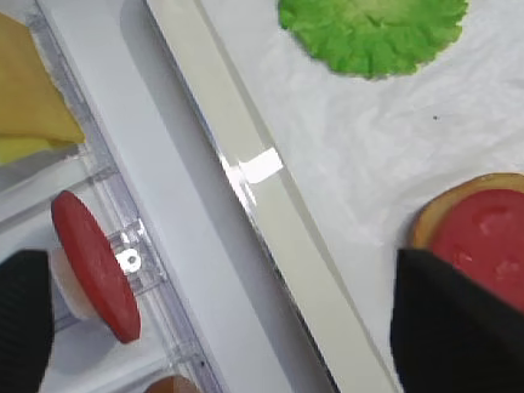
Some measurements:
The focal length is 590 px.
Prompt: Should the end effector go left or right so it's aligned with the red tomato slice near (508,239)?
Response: right

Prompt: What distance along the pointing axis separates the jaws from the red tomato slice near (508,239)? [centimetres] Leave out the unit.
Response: 18.4

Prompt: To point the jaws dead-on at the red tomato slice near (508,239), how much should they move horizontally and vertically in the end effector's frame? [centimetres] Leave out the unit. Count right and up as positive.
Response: 15.8, -9.3

